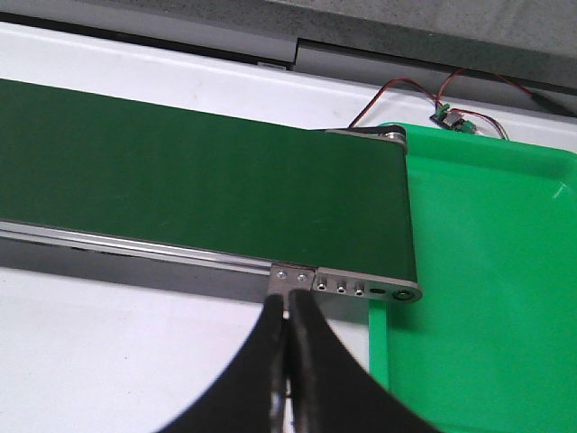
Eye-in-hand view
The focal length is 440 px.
Operator: Please report the distance between the lens and point column 448, row 41. (in millimetres)
Robot: 511 millimetres
Operator: Give the range difference of point column 496, row 66 relative to point column 210, row 340. (in millimetres)
Robot: 176 millimetres
Operator: In three-dimensional space, how far apart are point column 545, row 290 and point column 540, row 13? (in millimetres)
Robot: 352 millimetres
Operator: Of point column 540, row 13 and point column 545, row 290, which lies nearer to the camera?
Robot: Point column 545, row 290
Operator: What's the z-distance of point column 306, row 283 from the camera? (in millimetres)
Robot: 330 millimetres
